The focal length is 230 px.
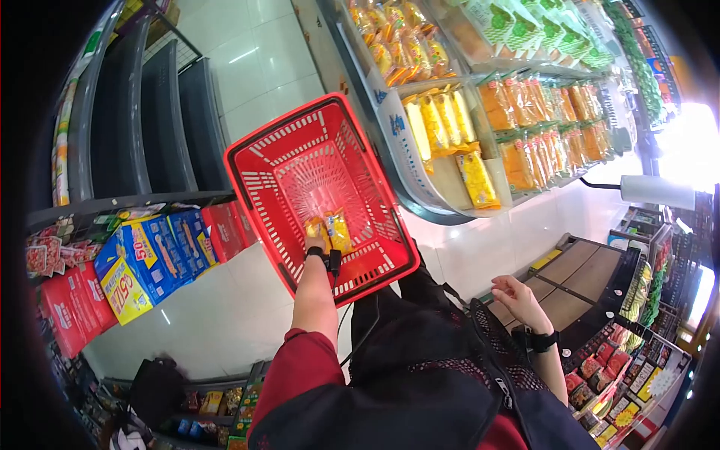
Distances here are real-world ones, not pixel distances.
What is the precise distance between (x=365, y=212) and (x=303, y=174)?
0.815ft

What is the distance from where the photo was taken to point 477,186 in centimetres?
47.8

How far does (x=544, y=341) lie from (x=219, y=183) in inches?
53.80

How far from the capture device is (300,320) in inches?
12.39

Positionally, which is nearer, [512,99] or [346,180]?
[512,99]

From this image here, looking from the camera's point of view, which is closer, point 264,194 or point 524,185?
point 524,185

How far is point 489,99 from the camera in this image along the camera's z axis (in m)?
0.378

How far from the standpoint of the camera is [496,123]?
0.402 m

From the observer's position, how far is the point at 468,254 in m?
1.520

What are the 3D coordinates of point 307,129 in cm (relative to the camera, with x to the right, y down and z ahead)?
(-18.9, -28.0, 54.9)

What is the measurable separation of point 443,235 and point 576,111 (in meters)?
1.077

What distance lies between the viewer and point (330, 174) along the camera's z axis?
738mm

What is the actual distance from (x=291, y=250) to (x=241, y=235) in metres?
0.561

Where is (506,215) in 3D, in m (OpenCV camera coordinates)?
(0.956, -0.138, 1.534)

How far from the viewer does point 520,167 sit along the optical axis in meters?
0.409

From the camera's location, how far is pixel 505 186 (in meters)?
0.446

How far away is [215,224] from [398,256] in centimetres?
72.4

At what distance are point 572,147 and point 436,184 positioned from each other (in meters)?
0.458

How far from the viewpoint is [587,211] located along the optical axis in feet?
6.119

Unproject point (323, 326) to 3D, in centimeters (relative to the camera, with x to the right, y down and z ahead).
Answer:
(-8.0, 13.4, 30.9)
